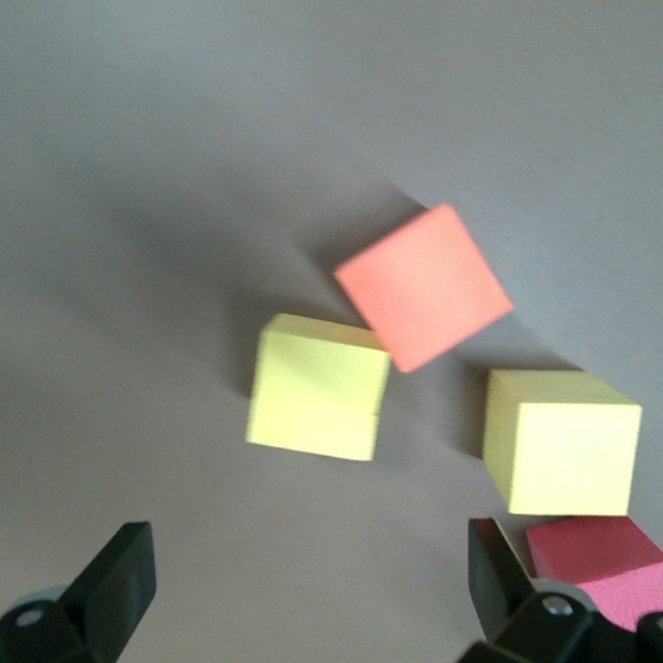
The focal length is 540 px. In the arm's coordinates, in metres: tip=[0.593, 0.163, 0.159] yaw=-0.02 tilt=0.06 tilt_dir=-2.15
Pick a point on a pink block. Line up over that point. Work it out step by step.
Pink block: pixel (602, 555)
Going straight down, the gripper lands at: (330, 417)
Gap right in the image ≈ 0.152 m
Gap up in the image ≈ -0.089 m
Image right, in the arm's axes = (cos(yaw), sin(yaw)) = (cos(-0.02), sin(-0.02)) = (1.000, -0.020)
Image up, in the arm's axes = (-sin(yaw), cos(yaw)) = (0.020, 1.000)
Move = gap right × image right + gap up × image up = 0.152 × (1.000, -0.020) + (-0.089) × (0.020, 1.000) = (0.150, -0.092) m
New position = tip + move = (0.593, 0.163) + (0.150, -0.092) = (0.743, 0.071) m
Length of the move = √(0.150² + (-0.092)²) = 0.176 m
Lined up already (within 0.02 m)? 0.176 ≥ 0.02, so no
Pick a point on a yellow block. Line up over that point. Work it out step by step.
Yellow block: pixel (321, 372)
Going straight down, the gripper lands at: (330, 417)
Gap right in the image ≈ -0.004 m
Gap up in the image ≈ 0.023 m
Image right, in the arm's axes = (cos(yaw), sin(yaw)) = (cos(-0.02), sin(-0.02)) = (1.000, -0.020)
Image up, in the arm's axes = (-sin(yaw), cos(yaw)) = (0.020, 1.000)
Move = gap right × image right + gap up × image up = -0.004 × (1.000, -0.020) + 0.023 × (0.020, 1.000) = (-0.004, 0.023) m
New position = tip + move = (0.593, 0.163) + (-0.004, 0.023) = (0.589, 0.186) m
Length of the move = √((-0.004)² + 0.023²) = 0.023 m
Lined up already (within 0.02 m)? 0.023 ≥ 0.02, so no
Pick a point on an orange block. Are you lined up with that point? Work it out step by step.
Orange block: pixel (421, 286)
Going straight down, the gripper lands at: (330, 417)
Gap right in the image ≈ 0.045 m
Gap up in the image ≈ 0.066 m
Image right, in the arm's axes = (cos(yaw), sin(yaw)) = (cos(-0.02), sin(-0.02)) = (1.000, -0.020)
Image up, in the arm's axes = (-sin(yaw), cos(yaw)) = (0.020, 1.000)
Move = gap right × image right + gap up × image up = 0.045 × (1.000, -0.020) + 0.066 × (0.020, 1.000) = (0.046, 0.065) m
New position = tip + move = (0.593, 0.163) + (0.046, 0.065) = (0.639, 0.228) m
Length of the move = √(0.046² + 0.065²) = 0.080 m
Lined up (within 0.02 m)? 0.080 ≥ 0.02, so no
